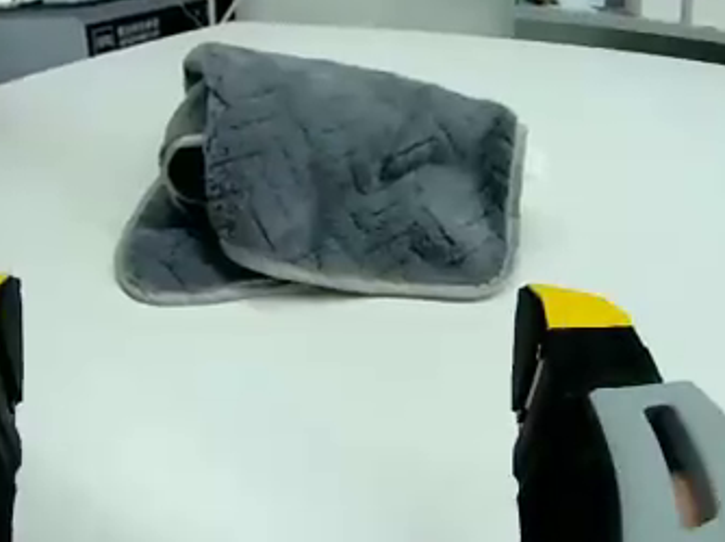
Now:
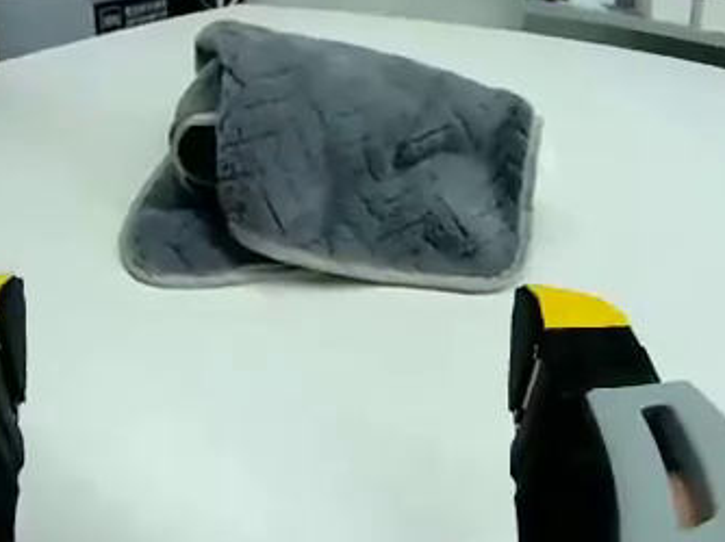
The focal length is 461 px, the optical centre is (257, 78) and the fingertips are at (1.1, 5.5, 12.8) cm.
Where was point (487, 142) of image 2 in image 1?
[472, 152]
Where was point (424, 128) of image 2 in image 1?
[409, 141]
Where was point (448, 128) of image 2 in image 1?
[432, 141]
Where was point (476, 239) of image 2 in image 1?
[463, 248]
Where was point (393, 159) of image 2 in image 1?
[379, 172]
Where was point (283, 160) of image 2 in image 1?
[270, 177]
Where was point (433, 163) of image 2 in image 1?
[418, 175]
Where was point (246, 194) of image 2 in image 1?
[235, 212]
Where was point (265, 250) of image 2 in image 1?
[256, 266]
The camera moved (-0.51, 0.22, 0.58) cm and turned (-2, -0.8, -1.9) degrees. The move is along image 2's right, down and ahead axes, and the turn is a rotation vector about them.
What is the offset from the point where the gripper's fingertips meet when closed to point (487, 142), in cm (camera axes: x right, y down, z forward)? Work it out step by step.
Same point in image 1: (472, 152)
Lens distortion: too large to triangulate
Estimated depth ≈ 23.8 cm
Right of the camera ≈ 13.1 cm
Down from the camera ≈ 3.6 cm
From the fingertips = (right, down, depth) − fingertips = (13.1, 3.6, 23.8) − (1.1, 5.5, 12.8) = (12.0, -1.9, 11.0) cm
If I closed now, would that point be between the fingertips? no
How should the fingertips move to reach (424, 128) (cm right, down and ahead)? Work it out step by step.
Same point in image 1: (409, 141)
Lens distortion: too large to triangulate
Estimated depth ≈ 24.3 cm
Right of the camera ≈ 9.3 cm
Down from the camera ≈ 2.8 cm
From the fingertips = (right, down, depth) − fingertips = (9.3, 2.8, 24.3) − (1.1, 5.5, 12.8) = (8.2, -2.7, 11.5) cm
If I closed now, would that point be between the fingertips? no
